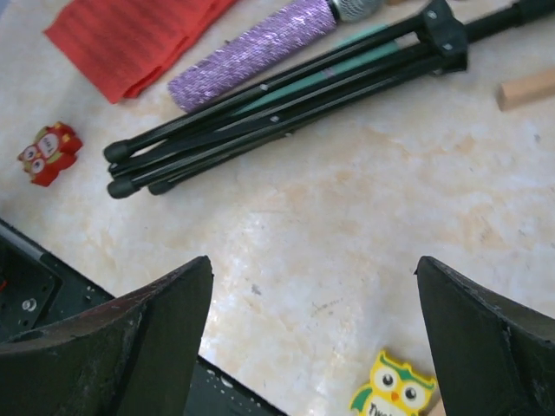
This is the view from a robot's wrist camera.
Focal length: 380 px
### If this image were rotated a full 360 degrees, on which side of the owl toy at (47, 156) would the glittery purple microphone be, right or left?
right

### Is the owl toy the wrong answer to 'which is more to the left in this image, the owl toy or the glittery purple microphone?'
no

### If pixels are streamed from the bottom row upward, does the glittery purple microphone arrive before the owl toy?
no

